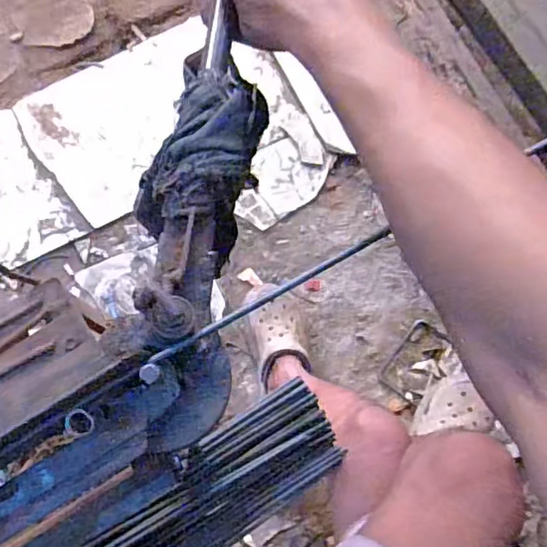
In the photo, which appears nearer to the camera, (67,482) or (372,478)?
(67,482)

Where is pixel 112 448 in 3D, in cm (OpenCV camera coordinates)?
(-9.6, 10.5, 31.4)

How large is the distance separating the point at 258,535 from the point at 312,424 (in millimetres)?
602

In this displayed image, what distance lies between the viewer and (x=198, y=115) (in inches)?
14.24

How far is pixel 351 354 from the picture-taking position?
1151mm

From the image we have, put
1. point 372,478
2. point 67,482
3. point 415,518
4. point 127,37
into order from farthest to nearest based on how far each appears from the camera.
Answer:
point 127,37, point 372,478, point 415,518, point 67,482

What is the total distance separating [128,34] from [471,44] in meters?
0.713

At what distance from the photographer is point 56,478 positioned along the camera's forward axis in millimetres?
306

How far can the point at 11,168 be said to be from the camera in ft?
3.636

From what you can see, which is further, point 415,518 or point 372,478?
point 372,478

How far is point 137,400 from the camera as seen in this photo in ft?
1.036

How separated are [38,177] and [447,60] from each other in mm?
838

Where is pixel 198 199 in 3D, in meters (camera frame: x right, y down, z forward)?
(-0.049, -0.044, 0.349)

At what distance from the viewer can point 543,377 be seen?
237 mm

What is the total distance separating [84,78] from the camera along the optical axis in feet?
3.844

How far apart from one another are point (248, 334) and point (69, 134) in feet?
1.794

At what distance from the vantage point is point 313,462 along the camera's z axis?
0.559 meters

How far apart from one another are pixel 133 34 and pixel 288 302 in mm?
655

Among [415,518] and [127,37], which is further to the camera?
[127,37]

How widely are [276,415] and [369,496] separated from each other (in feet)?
0.390

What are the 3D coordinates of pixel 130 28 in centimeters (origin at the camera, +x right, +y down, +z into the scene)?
(-30.8, -50.6, 120.0)

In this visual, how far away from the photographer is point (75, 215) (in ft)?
3.631

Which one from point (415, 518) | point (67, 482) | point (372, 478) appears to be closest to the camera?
point (67, 482)
